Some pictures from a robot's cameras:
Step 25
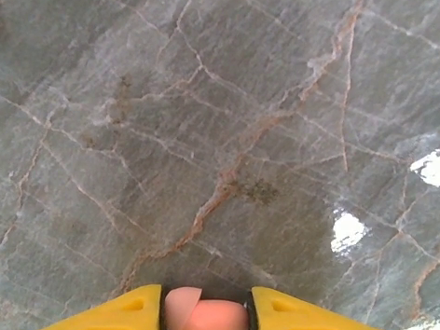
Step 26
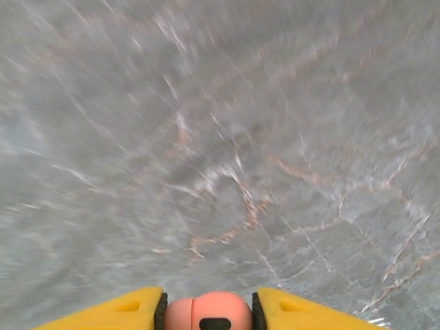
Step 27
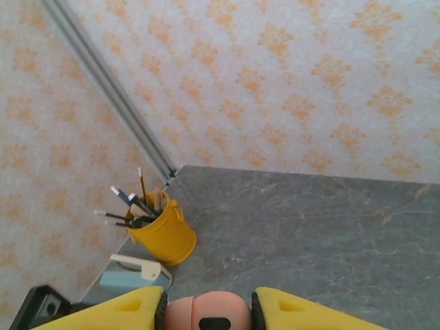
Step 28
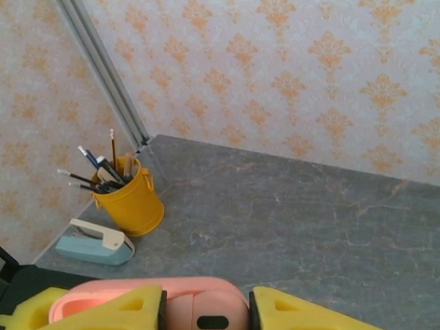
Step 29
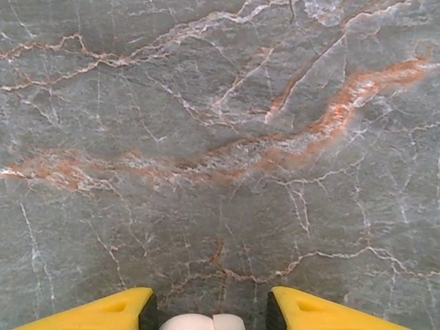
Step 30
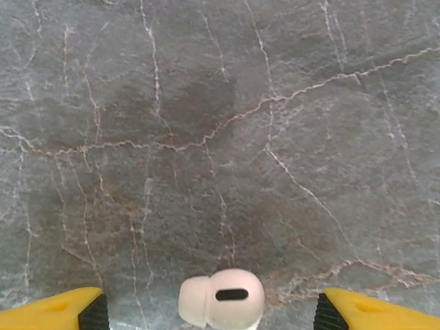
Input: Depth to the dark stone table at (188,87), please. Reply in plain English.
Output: It's roughly 9.3 cm from the lens.
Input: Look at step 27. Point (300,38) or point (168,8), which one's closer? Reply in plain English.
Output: Going with point (300,38).
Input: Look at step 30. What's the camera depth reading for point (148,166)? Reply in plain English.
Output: About 9.5 cm.
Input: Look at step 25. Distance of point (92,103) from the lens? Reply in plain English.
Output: 8.0 cm.
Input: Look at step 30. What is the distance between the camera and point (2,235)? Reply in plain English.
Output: The camera is 9.3 cm from point (2,235).
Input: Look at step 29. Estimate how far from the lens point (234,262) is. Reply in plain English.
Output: Roughly 9.5 cm.
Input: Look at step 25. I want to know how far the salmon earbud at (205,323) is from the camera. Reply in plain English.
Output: 8.5 cm, roughly.
